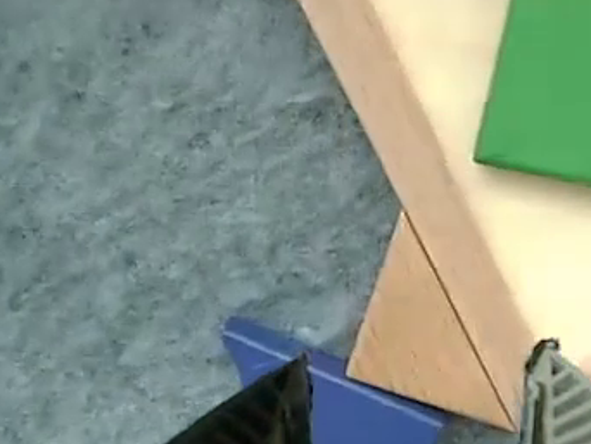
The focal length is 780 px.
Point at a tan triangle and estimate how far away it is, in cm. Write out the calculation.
Location: (413, 353)
Edges: (351, 376), (459, 321)
Span in the image = sqrt((459 - 351)^2 + (376 - 321)^2) = 121 px
True span: about 2.3 cm
Depth = focal length * true span / span in the image = 780 * 2.3 / 121 = 14.8 cm
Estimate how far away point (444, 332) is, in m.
0.15
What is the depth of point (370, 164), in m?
0.15
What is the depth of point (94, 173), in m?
0.16
